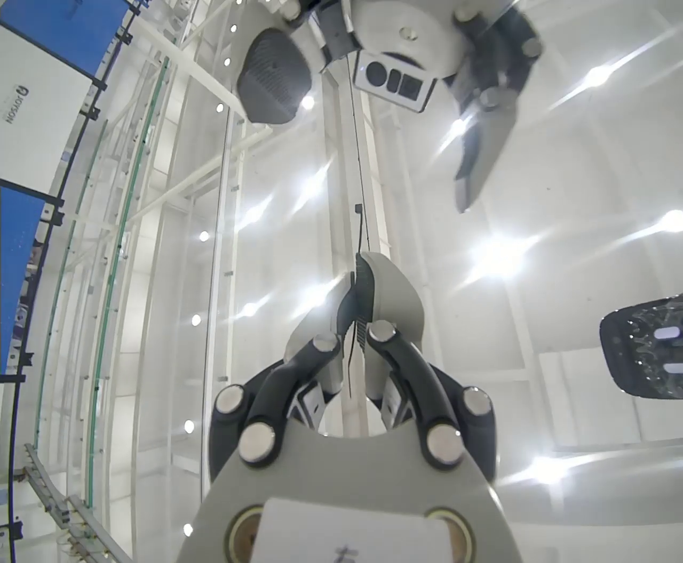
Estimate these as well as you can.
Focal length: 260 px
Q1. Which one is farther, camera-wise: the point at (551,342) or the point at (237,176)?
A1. the point at (237,176)

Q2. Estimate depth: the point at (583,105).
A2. 297 cm

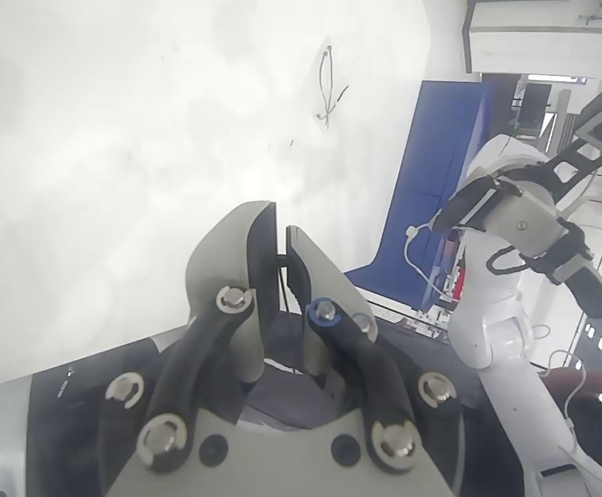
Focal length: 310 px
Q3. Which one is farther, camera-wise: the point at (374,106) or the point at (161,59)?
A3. the point at (374,106)

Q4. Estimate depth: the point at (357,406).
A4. 7 cm

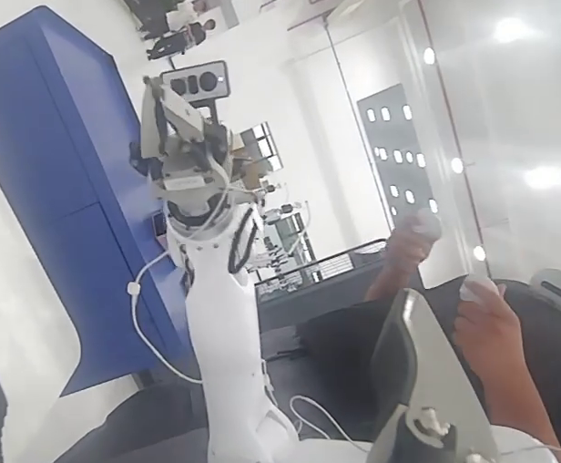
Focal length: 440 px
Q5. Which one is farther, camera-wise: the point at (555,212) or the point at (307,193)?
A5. the point at (307,193)

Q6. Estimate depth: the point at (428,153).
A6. 707 cm

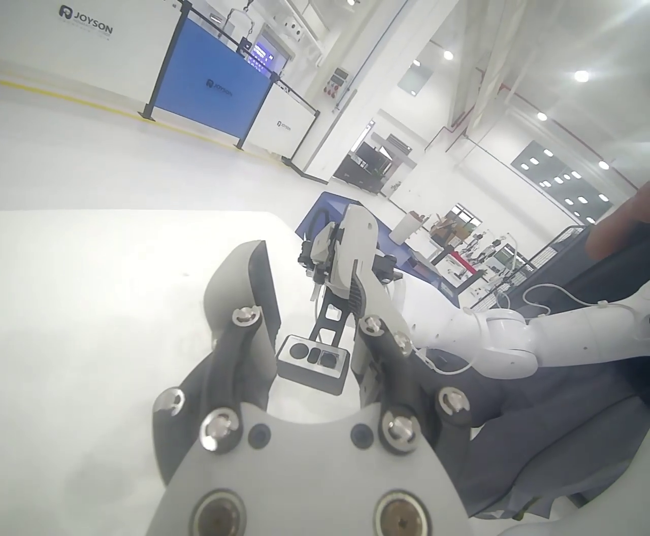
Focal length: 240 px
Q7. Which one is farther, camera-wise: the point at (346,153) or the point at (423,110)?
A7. the point at (423,110)

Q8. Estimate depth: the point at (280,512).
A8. 5 cm

